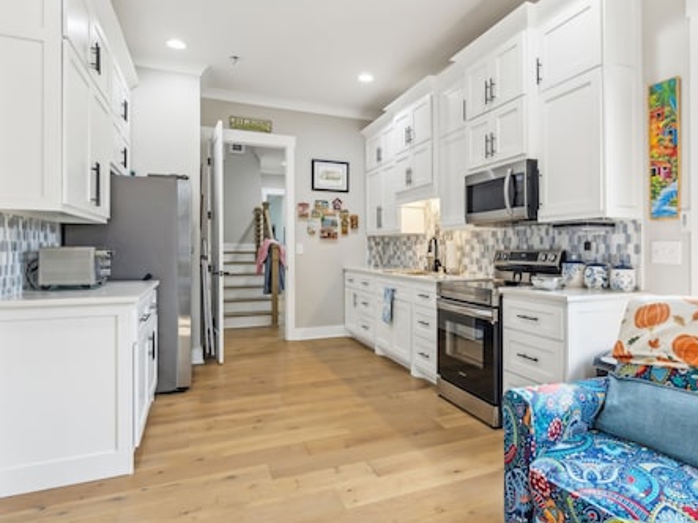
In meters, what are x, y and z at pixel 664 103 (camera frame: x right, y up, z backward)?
(1.71, 0.86, -2.30)

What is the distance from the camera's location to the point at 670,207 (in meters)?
2.28

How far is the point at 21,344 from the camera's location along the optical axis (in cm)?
231

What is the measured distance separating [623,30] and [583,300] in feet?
5.00

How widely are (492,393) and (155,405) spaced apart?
2.34m

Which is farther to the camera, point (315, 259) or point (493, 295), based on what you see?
point (315, 259)

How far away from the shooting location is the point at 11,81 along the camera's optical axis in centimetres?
225

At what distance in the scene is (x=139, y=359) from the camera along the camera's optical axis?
272 cm

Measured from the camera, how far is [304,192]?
5.62 m

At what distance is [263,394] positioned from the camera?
3.61 metres

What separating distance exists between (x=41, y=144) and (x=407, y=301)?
274 centimetres

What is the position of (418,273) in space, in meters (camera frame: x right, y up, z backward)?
(0.70, -0.12, -4.55)

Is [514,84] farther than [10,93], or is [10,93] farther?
[514,84]

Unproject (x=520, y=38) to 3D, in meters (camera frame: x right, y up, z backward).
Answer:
(1.12, 1.45, -2.87)

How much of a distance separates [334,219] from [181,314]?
8.01 feet

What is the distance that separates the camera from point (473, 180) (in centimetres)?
347

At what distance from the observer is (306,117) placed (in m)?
5.62

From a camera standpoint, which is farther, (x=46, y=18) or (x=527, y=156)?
(x=527, y=156)

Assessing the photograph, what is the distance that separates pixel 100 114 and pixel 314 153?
2.88 m

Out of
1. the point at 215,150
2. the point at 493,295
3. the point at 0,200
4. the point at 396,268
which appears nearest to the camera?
the point at 0,200

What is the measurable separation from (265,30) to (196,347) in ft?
9.50

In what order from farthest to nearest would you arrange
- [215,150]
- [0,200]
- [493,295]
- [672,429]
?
[215,150] > [493,295] > [0,200] > [672,429]

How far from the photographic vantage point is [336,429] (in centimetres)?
289
